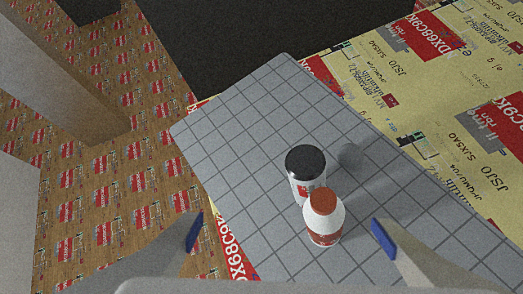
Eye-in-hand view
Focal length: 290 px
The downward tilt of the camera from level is 59°.
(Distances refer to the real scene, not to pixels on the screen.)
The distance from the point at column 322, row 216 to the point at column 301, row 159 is 7.8cm.
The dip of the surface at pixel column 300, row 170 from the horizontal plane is 0°.
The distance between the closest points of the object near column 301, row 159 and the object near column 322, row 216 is 0.9cm.
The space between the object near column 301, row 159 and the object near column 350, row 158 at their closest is 4.4cm.
